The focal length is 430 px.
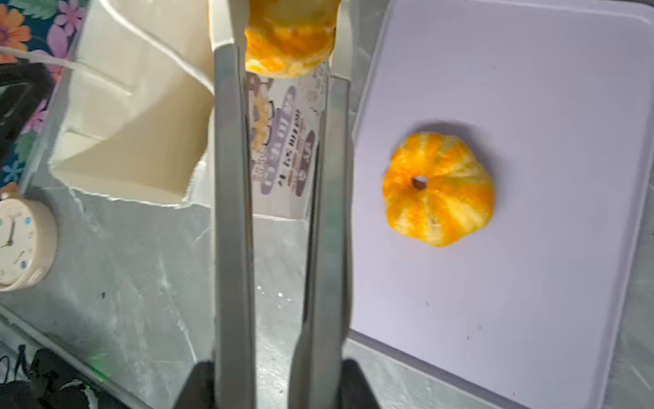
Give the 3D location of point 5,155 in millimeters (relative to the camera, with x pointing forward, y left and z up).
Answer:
(225, 188, 26)

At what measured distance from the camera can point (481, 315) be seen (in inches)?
18.06

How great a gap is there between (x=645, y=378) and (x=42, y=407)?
58.8 centimetres

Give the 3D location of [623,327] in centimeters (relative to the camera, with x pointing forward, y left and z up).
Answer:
(43.4, -25.8, -9.8)

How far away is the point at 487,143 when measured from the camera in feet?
1.524

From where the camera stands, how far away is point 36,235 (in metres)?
0.563

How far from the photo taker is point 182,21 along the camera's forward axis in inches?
13.88

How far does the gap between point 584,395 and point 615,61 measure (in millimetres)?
294

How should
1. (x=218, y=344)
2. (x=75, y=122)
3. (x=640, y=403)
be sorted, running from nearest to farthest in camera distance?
(x=218, y=344), (x=75, y=122), (x=640, y=403)

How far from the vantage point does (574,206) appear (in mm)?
445

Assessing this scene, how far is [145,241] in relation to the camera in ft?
1.837

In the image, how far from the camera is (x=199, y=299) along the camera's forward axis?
536 millimetres

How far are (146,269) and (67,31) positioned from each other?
1.446 ft

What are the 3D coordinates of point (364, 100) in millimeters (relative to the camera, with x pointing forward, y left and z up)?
(496, -43, 116)

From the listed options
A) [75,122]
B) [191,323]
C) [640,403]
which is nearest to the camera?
[75,122]

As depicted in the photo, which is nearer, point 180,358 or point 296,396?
point 296,396

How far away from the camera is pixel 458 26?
47.8 centimetres

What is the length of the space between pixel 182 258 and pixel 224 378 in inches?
19.45

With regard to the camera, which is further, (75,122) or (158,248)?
(158,248)

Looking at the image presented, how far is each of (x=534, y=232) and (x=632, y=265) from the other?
3.12 inches

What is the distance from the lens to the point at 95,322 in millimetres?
569

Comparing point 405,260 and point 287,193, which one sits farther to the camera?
point 405,260

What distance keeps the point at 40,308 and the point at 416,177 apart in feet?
1.809
